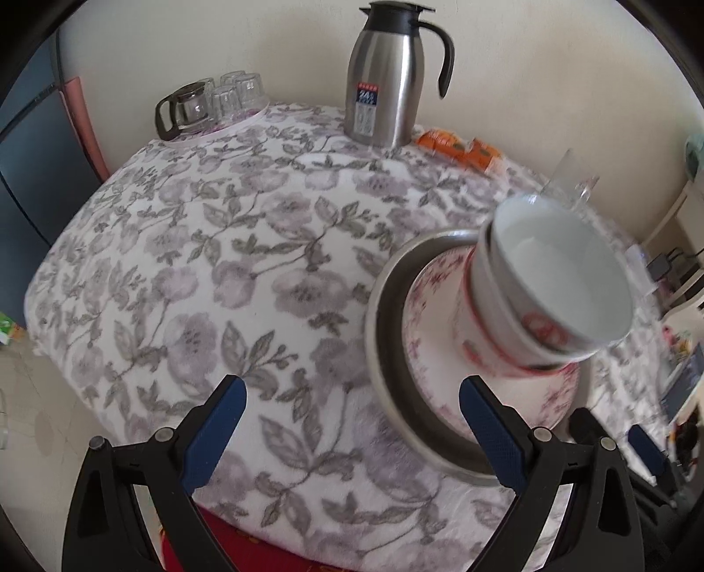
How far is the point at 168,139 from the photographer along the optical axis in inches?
15.92

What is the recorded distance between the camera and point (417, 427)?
0.16 meters

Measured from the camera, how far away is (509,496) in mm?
175

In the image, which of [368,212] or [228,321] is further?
[368,212]

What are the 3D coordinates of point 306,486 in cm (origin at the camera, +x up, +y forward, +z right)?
(-14.9, 18.1, -3.6)

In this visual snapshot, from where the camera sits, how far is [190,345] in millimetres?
231

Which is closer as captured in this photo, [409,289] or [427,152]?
[409,289]

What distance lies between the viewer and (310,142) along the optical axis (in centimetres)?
40.9

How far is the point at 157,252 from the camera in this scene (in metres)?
0.28

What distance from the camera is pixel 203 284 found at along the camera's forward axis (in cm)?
26.4

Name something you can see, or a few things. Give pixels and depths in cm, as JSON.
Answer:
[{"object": "pan", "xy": [387, 352], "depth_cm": 18.5}, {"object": "plate", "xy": [431, 317], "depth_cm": 22.5}, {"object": "small teapot", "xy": [207, 106], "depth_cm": 38.5}]

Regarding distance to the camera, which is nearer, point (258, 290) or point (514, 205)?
point (514, 205)

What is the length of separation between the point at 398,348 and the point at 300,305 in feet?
0.38

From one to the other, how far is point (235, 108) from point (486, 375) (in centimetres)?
62.6

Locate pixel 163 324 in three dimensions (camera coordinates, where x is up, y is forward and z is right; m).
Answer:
(-0.023, 0.238, -0.201)

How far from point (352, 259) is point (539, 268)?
0.19 meters

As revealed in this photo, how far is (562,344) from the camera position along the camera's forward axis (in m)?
0.10

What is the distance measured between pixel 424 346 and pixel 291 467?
148mm
